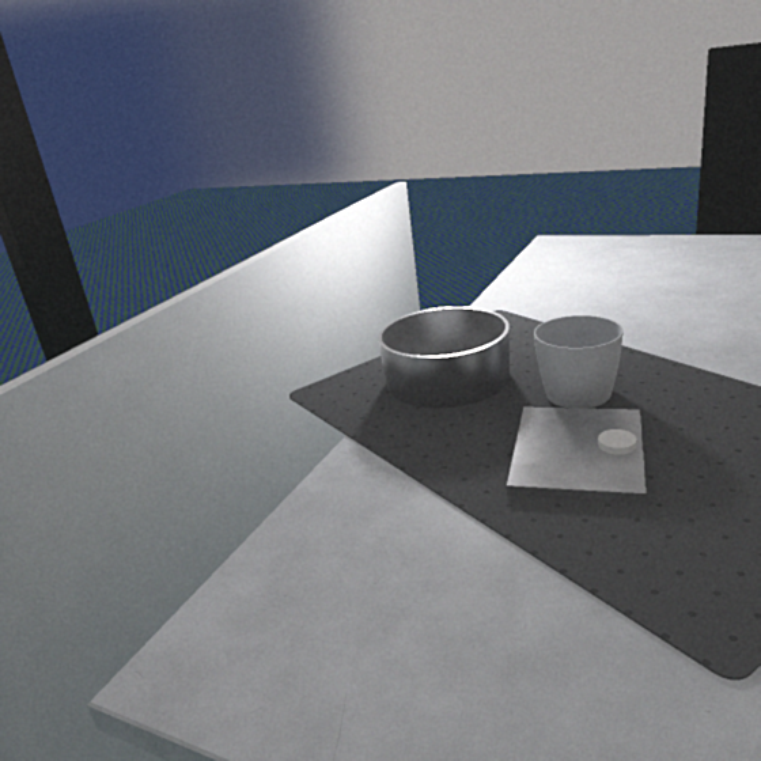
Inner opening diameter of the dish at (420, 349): 5.6 inches
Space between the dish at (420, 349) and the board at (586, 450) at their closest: 2.2 inches
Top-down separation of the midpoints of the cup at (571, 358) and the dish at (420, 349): 6.1 inches
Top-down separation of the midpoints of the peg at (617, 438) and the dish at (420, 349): 9.5 inches
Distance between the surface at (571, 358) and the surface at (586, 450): 4.0 inches
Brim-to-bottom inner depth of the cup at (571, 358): 2.6 inches
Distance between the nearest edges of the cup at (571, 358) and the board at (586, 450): 0.6 inches
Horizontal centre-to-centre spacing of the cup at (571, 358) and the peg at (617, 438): 4.9 inches
